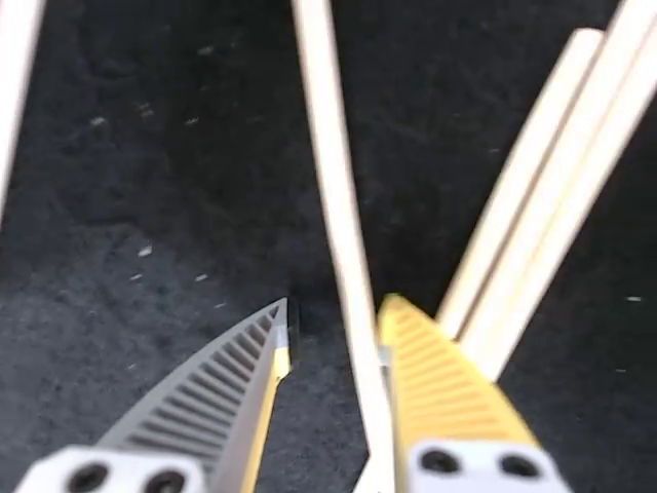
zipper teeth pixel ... Not in the image.
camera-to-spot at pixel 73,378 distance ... 5.1 inches.
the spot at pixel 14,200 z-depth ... 4.2 inches.
